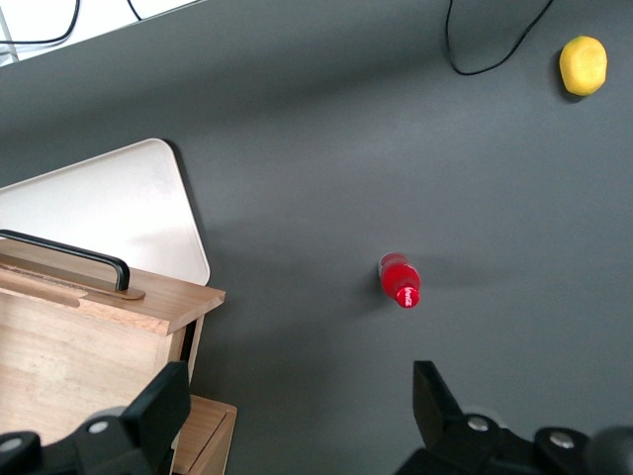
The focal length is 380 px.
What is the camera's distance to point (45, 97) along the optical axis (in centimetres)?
64.8

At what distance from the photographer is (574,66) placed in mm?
540

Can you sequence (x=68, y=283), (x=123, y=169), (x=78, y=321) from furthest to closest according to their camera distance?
(x=123, y=169), (x=78, y=321), (x=68, y=283)

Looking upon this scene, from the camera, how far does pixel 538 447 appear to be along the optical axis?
9.1cm

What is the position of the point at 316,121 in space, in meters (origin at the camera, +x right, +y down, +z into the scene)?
(-0.007, -0.187, 0.613)

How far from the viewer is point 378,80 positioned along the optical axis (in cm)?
59.8

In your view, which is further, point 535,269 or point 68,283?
point 535,269

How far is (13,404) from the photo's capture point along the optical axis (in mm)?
479

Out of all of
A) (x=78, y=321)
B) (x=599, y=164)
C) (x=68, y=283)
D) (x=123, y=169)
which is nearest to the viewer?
(x=68, y=283)

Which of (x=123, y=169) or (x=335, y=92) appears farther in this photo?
(x=123, y=169)

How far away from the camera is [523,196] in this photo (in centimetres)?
59.8

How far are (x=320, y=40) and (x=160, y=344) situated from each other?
49.9 centimetres

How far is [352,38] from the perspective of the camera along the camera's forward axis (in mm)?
594

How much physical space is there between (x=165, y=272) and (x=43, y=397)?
247mm

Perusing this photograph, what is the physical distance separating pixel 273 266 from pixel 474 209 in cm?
34.1

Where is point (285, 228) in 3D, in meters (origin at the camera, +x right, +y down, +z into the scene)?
(-0.060, -0.016, 0.637)

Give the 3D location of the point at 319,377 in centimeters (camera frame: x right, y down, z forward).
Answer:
(-0.3, 24.3, 66.1)

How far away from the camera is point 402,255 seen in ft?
2.022

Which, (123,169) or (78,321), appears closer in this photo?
(78,321)

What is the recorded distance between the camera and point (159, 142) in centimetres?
63.6

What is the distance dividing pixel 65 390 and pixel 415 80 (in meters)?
0.651

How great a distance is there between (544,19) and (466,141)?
209mm

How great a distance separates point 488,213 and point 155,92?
1.899 feet
